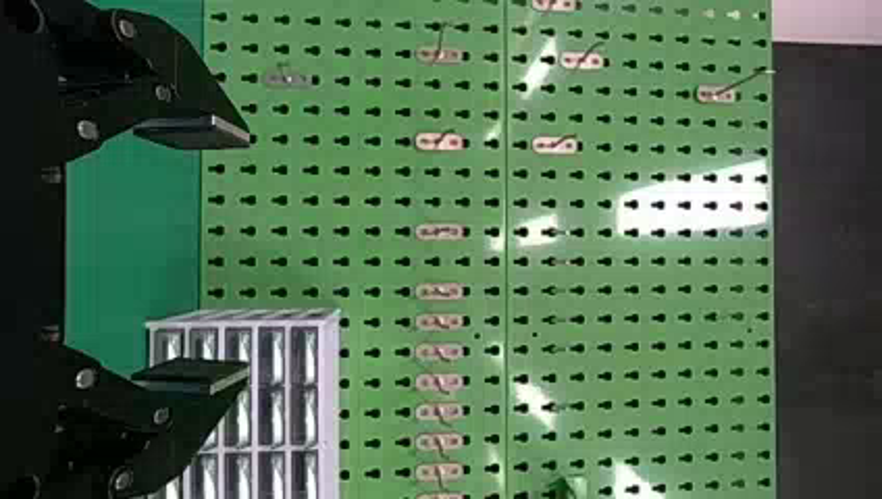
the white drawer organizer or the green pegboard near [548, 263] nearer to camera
Should be the white drawer organizer.
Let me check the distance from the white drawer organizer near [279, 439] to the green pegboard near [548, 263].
They're about 50.5 cm apart.
